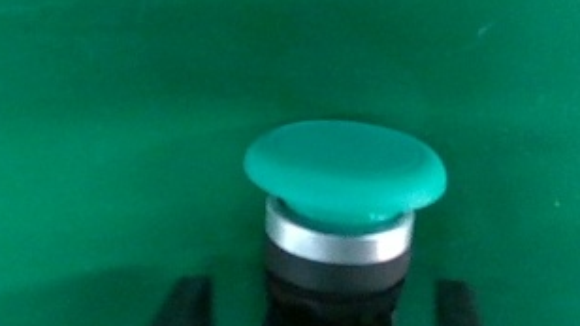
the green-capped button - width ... 3.7 cm.
